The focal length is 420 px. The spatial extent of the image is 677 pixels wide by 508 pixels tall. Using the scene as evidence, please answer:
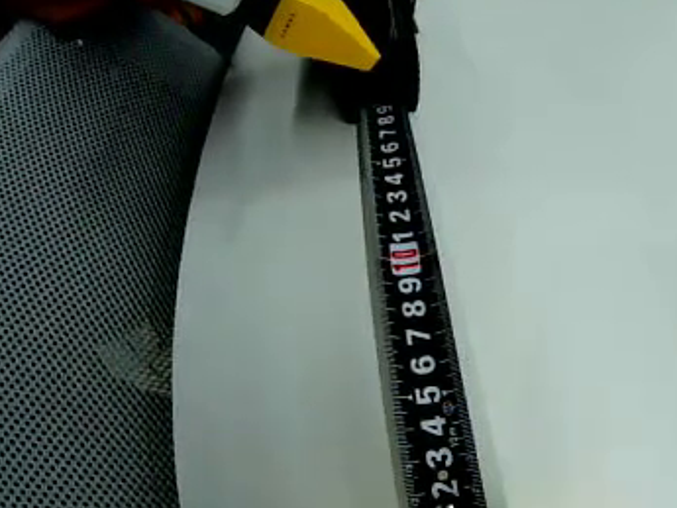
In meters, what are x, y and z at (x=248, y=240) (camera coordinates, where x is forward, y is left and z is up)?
(0.194, 0.043, 0.007)

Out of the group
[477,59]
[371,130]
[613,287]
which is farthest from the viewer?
[477,59]

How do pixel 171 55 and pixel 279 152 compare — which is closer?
pixel 279 152

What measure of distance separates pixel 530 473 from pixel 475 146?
14.2 cm

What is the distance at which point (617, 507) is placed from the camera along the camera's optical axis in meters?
0.10

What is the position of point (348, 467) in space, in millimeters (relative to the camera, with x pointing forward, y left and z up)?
(132, 0, -74)

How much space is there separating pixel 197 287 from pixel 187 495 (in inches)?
3.64

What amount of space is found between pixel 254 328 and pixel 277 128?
11.6cm

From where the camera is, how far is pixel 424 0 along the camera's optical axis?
0.867 feet

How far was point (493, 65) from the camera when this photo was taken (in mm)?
208

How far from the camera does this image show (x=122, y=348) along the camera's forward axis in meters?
0.19

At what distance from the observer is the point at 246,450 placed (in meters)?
0.15

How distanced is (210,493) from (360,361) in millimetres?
83

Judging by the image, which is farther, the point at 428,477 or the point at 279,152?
the point at 279,152

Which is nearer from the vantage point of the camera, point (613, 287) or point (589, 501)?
point (589, 501)

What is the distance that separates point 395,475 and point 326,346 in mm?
55

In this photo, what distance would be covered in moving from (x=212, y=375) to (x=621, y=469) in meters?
0.16

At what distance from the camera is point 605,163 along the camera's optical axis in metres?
0.16

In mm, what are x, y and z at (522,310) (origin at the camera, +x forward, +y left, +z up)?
(139, -66, -20)

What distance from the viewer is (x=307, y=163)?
8.11 inches

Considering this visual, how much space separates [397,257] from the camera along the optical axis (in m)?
0.15

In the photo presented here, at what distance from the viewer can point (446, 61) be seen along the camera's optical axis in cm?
21.9

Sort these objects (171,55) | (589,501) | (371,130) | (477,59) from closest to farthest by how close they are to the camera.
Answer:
(589,501) → (371,130) → (477,59) → (171,55)
